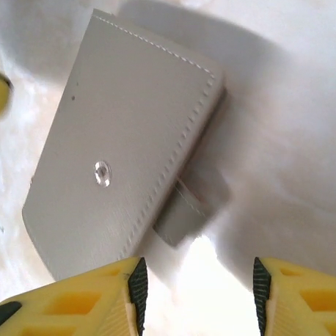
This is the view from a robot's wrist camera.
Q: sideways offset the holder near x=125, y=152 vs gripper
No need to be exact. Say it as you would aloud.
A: left: three centimetres
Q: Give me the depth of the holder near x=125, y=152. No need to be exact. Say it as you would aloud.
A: ten centimetres
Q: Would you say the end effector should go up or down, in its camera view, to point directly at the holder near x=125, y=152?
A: up
